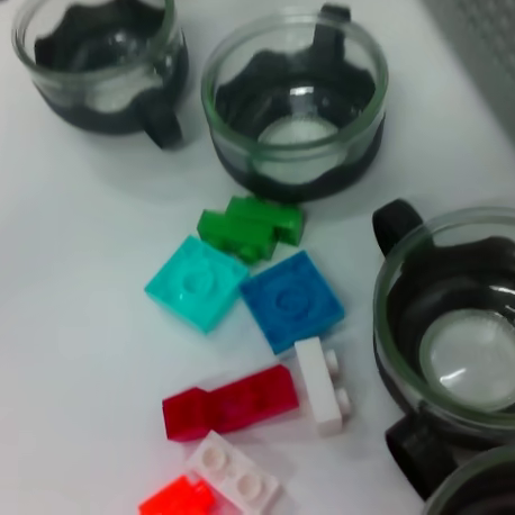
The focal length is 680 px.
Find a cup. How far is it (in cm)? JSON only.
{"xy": [100, 43], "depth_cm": 34.5}
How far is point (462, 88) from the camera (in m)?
0.306
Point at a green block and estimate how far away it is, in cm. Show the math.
Position in the image: (285, 217)
Edge pixels: (229, 204), (303, 229)
Apparent size = sqrt((303 - 229)^2 + (229 - 204)^2) = 78 px
Physical size: about 3.2 cm
Distance = focal length * physical size / apparent size = 680 * 3.2 / 78 = 27.9 cm
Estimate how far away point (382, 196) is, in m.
0.288
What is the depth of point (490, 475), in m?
0.187
